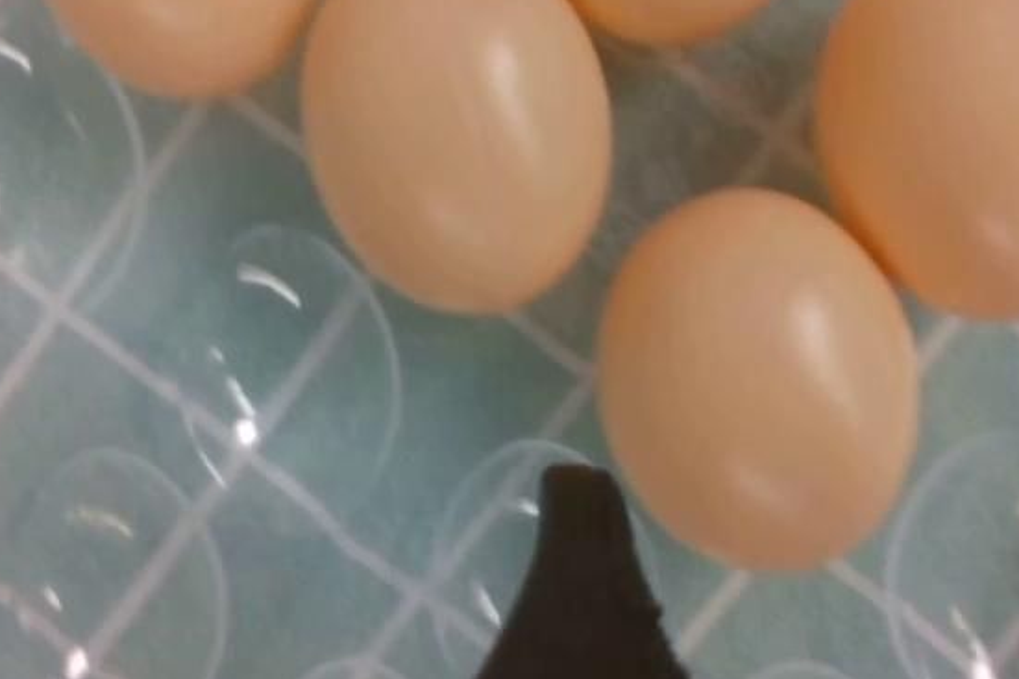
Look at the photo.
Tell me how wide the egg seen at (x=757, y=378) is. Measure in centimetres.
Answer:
Close to 4.4 centimetres.
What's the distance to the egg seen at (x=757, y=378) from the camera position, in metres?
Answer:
It's 0.153 metres away.
